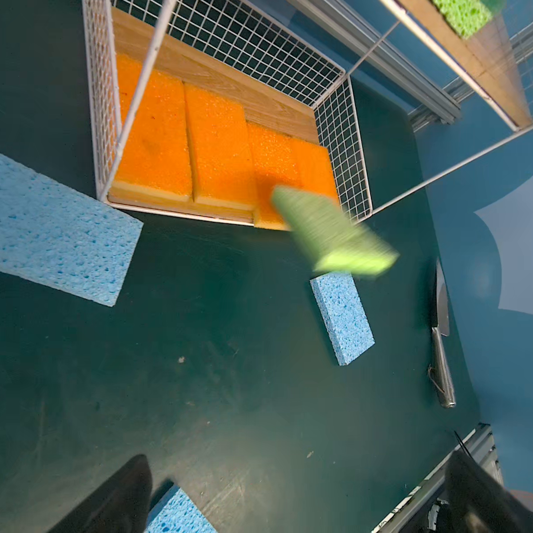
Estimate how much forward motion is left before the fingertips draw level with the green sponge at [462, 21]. 0.133 meters
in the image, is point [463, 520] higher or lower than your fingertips Lower
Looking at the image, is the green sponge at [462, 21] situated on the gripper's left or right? Right
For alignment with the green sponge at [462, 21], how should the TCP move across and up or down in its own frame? Right 0.084 meters; up 0.132 meters
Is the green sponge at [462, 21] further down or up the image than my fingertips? Up
